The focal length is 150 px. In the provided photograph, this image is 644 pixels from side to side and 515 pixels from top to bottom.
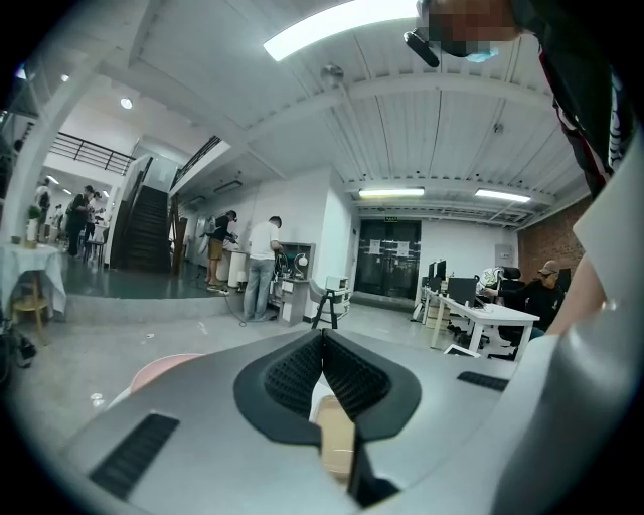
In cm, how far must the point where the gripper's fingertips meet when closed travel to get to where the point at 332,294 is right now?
225.4

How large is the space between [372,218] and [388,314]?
2.977m

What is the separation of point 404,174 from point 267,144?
263.1cm

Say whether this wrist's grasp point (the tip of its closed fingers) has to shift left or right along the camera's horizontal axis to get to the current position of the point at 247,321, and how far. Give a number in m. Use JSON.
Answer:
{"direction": "left", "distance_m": 1.105}

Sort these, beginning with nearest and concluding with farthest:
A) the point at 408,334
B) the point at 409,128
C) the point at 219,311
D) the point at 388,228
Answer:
the point at 409,128
the point at 219,311
the point at 408,334
the point at 388,228

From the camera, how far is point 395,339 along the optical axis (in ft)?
7.020

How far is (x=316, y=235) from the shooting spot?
2.609m

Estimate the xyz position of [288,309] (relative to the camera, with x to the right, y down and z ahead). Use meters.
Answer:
(-0.489, 0.813, 2.199)

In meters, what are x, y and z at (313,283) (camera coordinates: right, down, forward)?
(-0.104, 0.389, 2.105)

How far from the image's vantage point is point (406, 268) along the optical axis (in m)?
4.313

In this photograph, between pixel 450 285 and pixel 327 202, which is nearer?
pixel 450 285

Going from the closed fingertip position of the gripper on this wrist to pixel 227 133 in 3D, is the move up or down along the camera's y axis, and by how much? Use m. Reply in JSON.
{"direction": "up", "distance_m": 1.871}

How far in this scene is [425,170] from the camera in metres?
2.322

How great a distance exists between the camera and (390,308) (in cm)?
427.7

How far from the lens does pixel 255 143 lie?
7.192 ft

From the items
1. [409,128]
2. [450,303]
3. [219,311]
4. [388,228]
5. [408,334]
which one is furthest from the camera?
[388,228]

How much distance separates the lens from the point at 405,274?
430.3 centimetres

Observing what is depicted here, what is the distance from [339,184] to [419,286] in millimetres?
3640

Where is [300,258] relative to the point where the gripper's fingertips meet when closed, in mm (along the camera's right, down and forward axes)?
(-329, -12, 2262)

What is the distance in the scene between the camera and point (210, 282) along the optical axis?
8.780 feet

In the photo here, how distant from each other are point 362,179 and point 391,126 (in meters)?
1.474

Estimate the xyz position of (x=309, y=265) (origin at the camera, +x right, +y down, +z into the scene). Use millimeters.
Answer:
(-190, 161, 2519)

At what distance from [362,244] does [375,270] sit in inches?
36.72

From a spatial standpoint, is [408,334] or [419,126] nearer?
[419,126]

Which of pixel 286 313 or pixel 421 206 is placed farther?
pixel 421 206

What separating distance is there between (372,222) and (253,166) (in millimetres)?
3876

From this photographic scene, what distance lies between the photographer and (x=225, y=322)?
1844 millimetres
